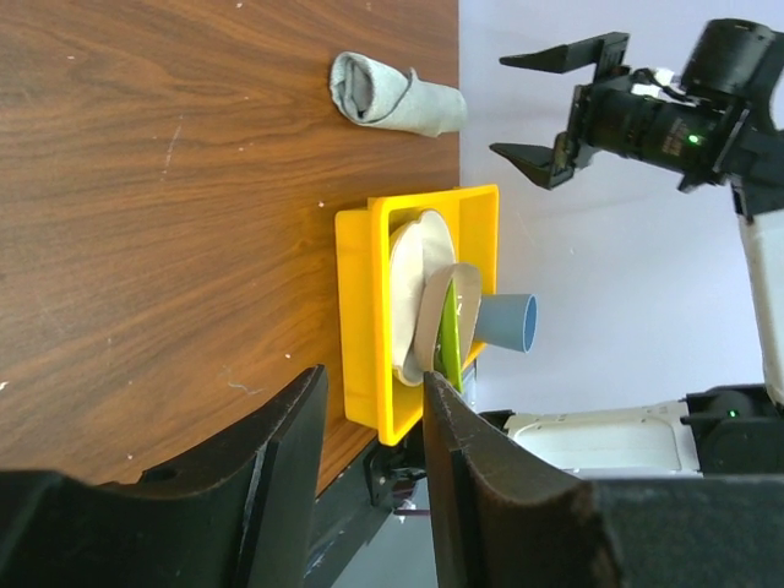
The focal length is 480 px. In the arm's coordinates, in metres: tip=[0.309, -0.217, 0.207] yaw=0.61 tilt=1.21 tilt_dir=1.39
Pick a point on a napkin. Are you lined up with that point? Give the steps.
Napkin: at (395, 98)
Going straight down, the gripper lands at: (38, 322)
Error right in the image ≈ 0.304 m
Error up in the image ≈ 0.180 m
Image right, in the arm's axes = (cos(yaw), sin(yaw)) = (cos(0.61), sin(0.61)) = (0.820, 0.573)
Image up, in the arm's axes = (-sin(yaw), cos(yaw)) = (-0.573, 0.820)
Move = error right × image right + error up × image up = 0.304 × (0.820, 0.573) + 0.180 × (-0.573, 0.820) = (0.146, 0.322) m
New position = tip + move = (0.309, -0.217) + (0.146, 0.322) = (0.455, 0.105) m
Length of the move = √(0.146² + 0.322²) = 0.354 m
Lined up (within 0.02 m)? 0.354 ≥ 0.02, so no
